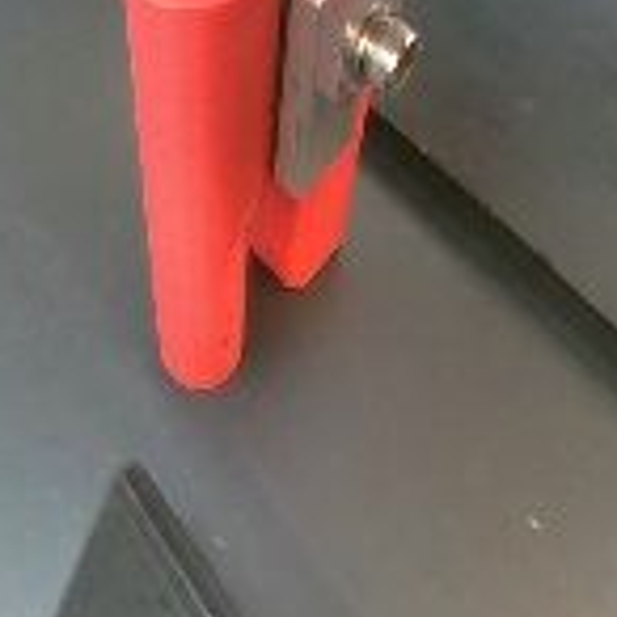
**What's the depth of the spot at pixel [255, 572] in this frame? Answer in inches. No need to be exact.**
It's 6 inches away.

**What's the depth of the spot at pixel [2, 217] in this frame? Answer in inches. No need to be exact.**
It's 8 inches away.

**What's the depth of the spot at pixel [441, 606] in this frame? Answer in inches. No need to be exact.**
It's 7 inches away.

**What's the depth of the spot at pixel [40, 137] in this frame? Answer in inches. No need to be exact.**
It's 9 inches away.

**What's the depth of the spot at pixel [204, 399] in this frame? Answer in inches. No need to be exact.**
It's 7 inches away.

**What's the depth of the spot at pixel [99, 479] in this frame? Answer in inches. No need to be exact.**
It's 7 inches away.

